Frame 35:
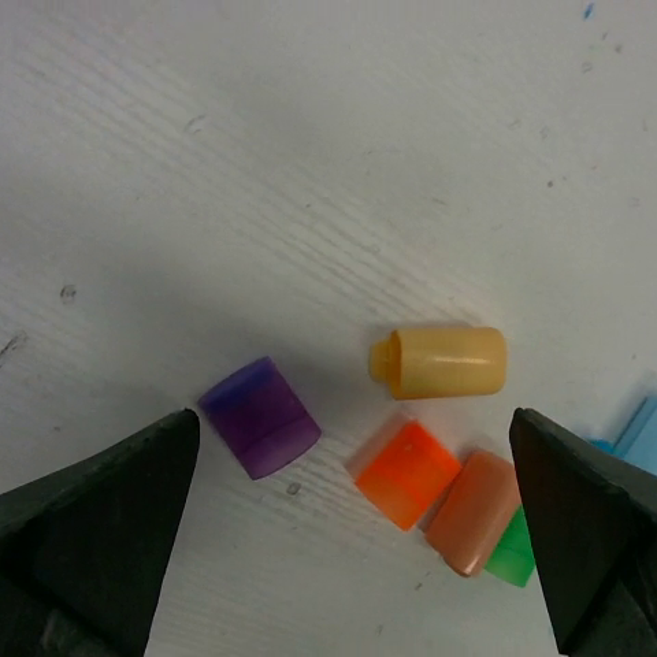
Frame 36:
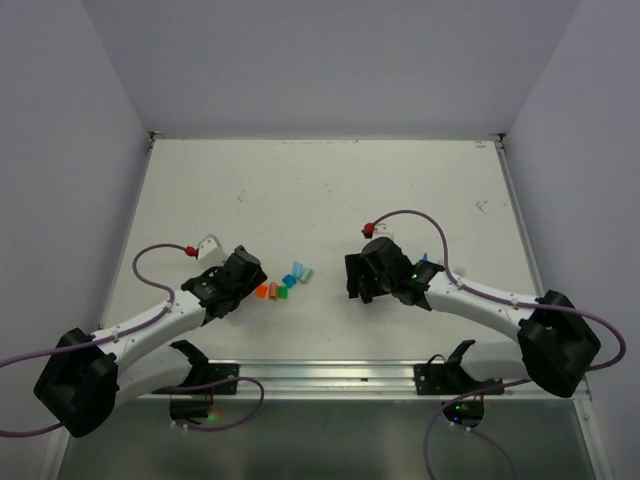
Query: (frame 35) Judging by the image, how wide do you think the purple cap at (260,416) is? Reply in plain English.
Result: Somewhere near 2.6 cm.
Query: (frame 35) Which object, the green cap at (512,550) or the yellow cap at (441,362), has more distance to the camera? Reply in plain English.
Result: Looks like the green cap.
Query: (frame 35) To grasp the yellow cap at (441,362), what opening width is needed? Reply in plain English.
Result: That'd be about 2.4 cm.
